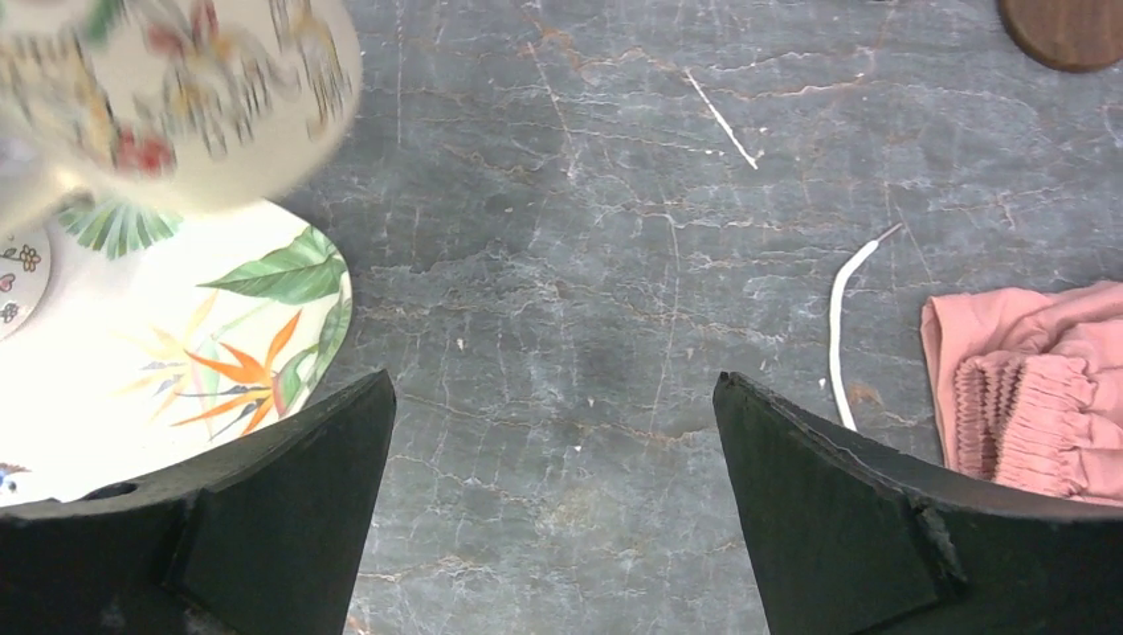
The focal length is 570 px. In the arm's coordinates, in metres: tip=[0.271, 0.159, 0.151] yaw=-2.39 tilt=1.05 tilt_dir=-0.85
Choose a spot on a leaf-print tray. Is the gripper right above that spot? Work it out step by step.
Leaf-print tray: at (170, 353)
Going straight down, the gripper lands at: (539, 398)
Gap right in the picture: about -0.181 m
Gap up in the picture: about 0.020 m
Picture right, in the arm's axes = (cos(yaw), sin(yaw)) = (cos(-2.39), sin(-2.39)) = (-0.731, -0.683)
Picture up, in the arm's axes = (-sin(yaw), cos(yaw)) = (0.683, -0.731)
Move = gap right * picture right + gap up * picture up = -0.181 * (-0.731, -0.683) + 0.020 * (0.683, -0.731) = (0.146, 0.109) m
New position = tip + move = (0.271, 0.159) + (0.146, 0.109) = (0.417, 0.268) m
Distance to move = sqrt(0.146^2 + 0.109^2) = 0.182 m
Lined up (within 0.02 m)? 0.182 >= 0.02, so no
